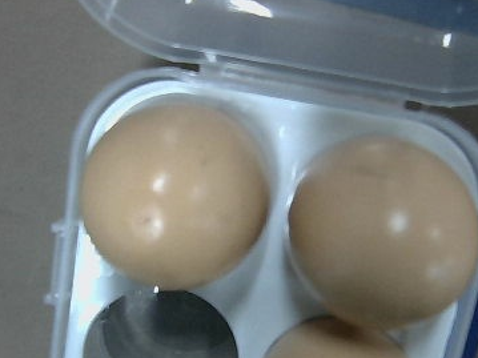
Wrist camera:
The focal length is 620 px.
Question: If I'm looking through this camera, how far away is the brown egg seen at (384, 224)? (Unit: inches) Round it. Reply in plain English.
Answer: The distance from the camera to the brown egg seen at (384, 224) is 5 in.

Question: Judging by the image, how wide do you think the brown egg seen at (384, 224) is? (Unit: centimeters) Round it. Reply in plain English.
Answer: The estimated width of the brown egg seen at (384, 224) is 4 cm.

